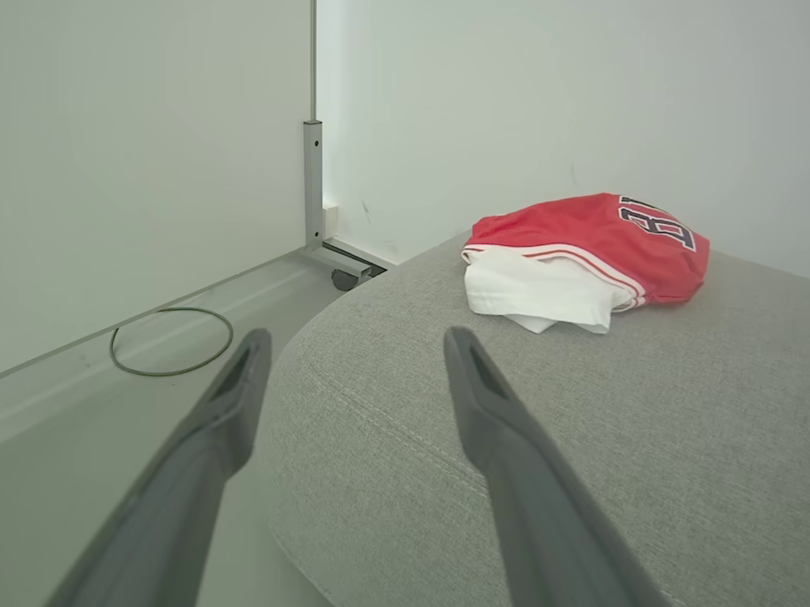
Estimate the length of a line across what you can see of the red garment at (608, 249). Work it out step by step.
Actual size ≈ 17.6 cm
Opposite edges: (502, 215), (702, 279)
Size in the image = √((702 - 502)² + (279 - 215)²) = 210 px
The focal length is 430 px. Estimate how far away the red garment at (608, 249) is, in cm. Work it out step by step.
Distance from the camera = focal length · actual size / size in the image = 430 · 17.6 / 210 = 36.0 cm
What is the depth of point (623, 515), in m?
0.228
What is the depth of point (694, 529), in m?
0.217
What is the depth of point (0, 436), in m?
0.665
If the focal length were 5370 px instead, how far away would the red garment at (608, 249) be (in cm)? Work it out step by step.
Distance from the camera = focal length · actual size / size in the image = 5370 · 17.6 / 210 = 450.1 cm
